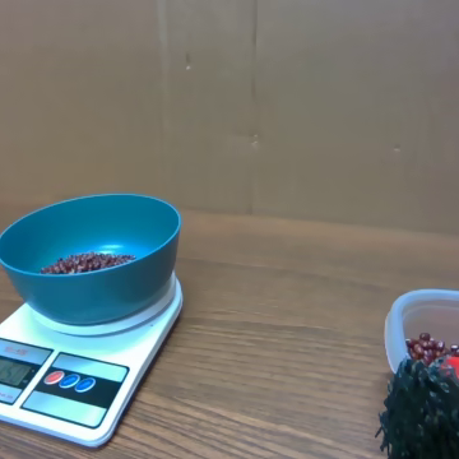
**How wide is the bowl at 103,223, so I know how far to open the claw?**
Approx. 13.6 centimetres

